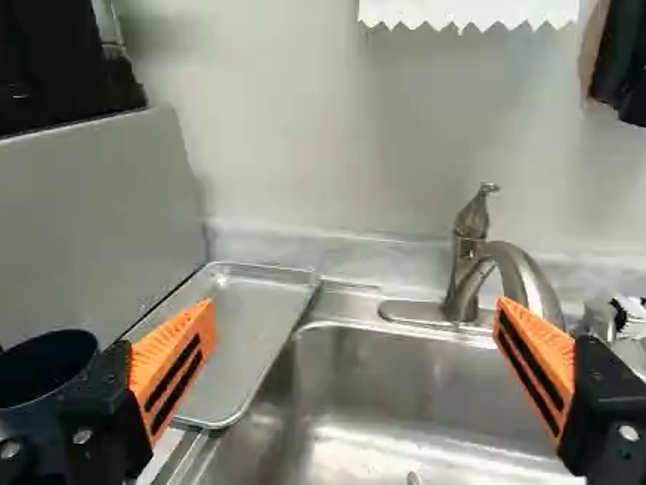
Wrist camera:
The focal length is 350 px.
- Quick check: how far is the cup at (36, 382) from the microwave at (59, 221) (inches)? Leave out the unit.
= 7.1
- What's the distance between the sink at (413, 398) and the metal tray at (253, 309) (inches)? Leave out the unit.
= 11.9
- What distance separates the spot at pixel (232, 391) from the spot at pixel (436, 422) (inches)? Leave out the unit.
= 13.2
